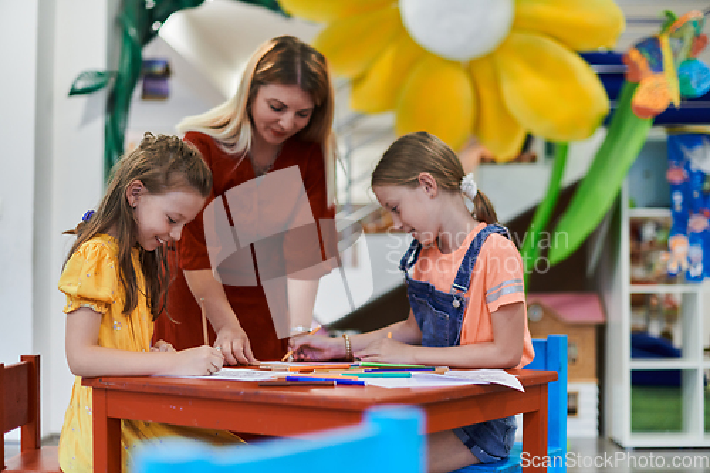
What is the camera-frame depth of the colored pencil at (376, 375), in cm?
240.7
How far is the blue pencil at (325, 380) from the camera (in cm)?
229.9
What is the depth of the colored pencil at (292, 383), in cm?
230.4
